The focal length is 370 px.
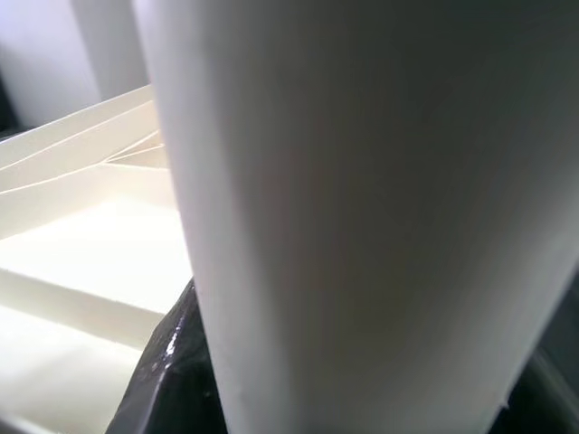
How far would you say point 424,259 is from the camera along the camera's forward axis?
0.052 meters

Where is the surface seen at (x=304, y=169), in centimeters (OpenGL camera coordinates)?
(0.2, 0.5, -4.8)

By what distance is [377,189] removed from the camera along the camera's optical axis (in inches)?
1.87

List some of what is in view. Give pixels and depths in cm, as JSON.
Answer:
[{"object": "leg", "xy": [363, 227], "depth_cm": 5.0}]

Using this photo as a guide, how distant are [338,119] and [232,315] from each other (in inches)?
1.43

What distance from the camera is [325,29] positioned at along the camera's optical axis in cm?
4.2

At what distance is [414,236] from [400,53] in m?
0.024

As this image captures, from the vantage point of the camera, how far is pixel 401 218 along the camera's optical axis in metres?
0.049

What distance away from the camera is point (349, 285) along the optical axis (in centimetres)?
5.4

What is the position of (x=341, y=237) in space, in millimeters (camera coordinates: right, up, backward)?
(7, -4, -51)

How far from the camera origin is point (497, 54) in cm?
4.2

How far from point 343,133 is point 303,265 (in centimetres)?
2.0

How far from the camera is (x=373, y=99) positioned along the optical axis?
0.145ft

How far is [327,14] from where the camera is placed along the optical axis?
4.1 cm
